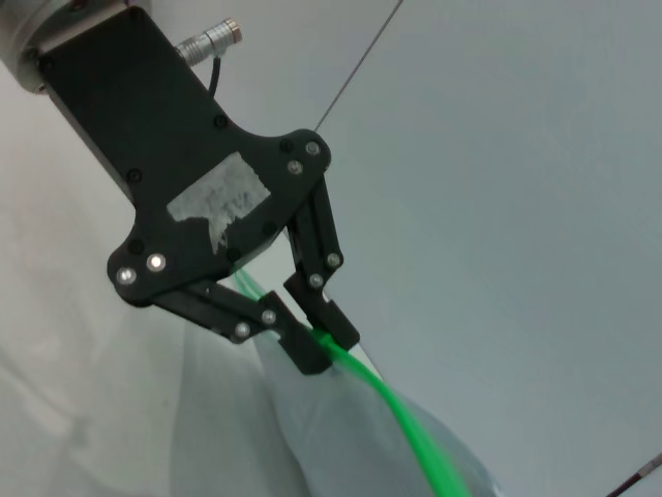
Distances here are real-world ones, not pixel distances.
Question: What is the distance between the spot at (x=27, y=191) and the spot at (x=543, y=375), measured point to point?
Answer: ~389 millimeters

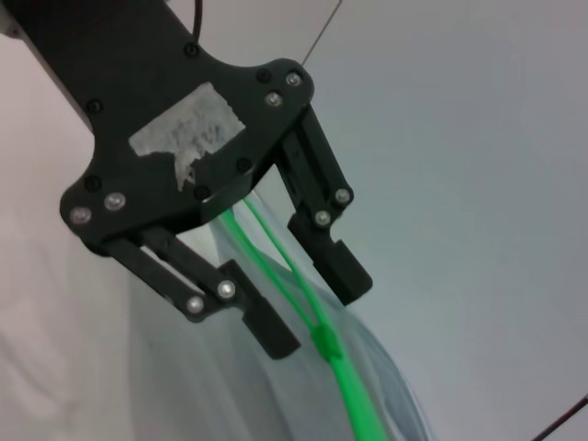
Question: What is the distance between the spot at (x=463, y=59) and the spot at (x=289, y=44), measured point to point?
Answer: ~204 millimeters

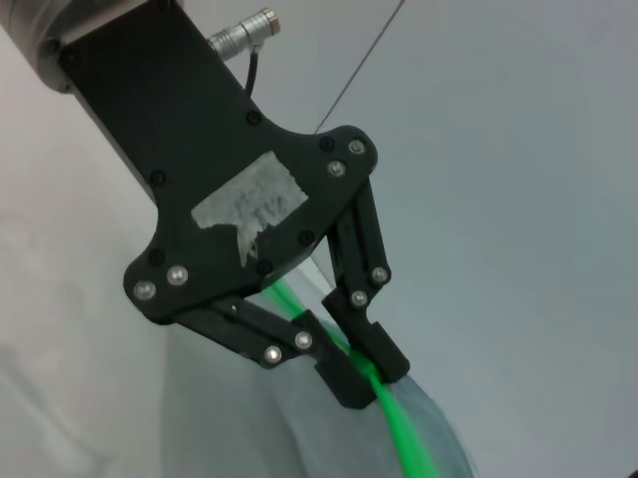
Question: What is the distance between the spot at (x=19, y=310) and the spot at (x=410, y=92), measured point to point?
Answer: ~366 millimeters

